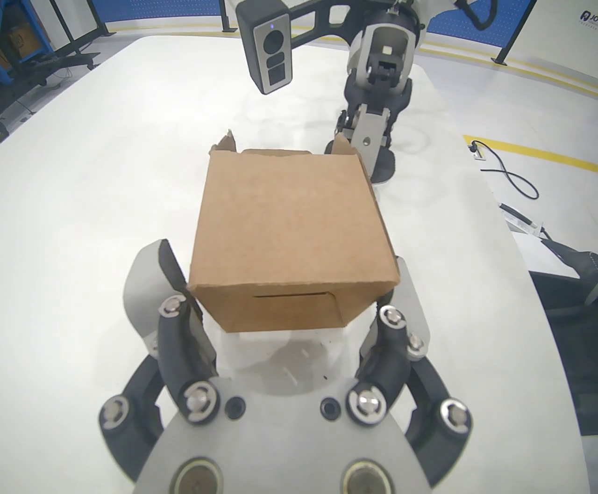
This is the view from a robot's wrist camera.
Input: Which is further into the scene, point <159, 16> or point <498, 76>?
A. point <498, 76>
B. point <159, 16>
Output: B.
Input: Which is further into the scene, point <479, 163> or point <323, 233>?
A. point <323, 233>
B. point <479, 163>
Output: B.
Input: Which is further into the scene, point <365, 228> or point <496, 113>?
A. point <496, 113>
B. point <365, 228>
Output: A.
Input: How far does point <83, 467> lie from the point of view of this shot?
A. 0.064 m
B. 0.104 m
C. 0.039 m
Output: B.
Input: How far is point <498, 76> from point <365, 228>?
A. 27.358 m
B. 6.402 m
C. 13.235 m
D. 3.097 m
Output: D.
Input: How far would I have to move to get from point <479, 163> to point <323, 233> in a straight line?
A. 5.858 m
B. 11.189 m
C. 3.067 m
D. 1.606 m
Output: D.
